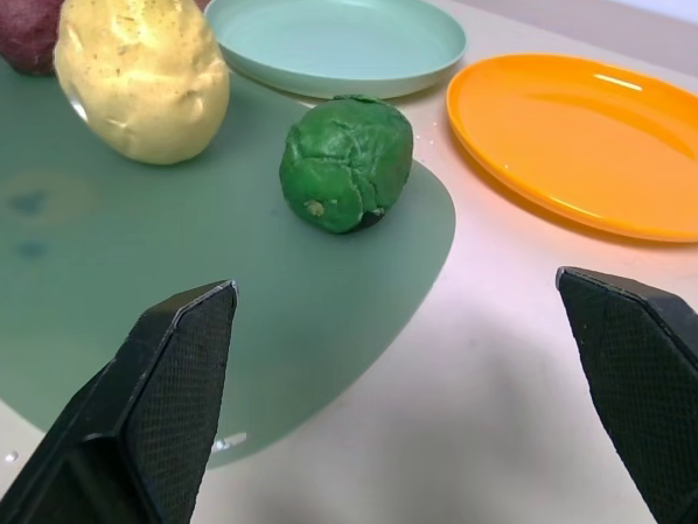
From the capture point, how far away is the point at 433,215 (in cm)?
22.4

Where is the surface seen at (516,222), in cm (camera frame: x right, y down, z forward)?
(8.2, -1.9, 22.8)

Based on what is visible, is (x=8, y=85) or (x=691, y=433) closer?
(x=691, y=433)

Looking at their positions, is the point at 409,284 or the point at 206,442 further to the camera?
the point at 409,284

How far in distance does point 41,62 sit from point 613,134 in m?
0.352

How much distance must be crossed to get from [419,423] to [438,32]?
0.320 meters

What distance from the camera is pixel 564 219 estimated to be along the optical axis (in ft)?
0.767

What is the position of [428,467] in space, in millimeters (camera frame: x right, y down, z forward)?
(25, 63, 143)

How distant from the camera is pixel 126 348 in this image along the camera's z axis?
0.226 ft

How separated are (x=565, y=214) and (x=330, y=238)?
11.3 centimetres

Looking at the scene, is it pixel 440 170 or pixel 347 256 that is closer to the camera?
pixel 347 256

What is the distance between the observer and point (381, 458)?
5.65 inches

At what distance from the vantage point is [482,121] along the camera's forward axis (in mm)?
286

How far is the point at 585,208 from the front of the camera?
234 mm

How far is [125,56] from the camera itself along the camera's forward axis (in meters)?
0.184

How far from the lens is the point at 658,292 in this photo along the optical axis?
0.252 feet

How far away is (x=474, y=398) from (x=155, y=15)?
18.9cm

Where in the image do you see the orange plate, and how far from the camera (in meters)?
(592, 135), 0.299 meters
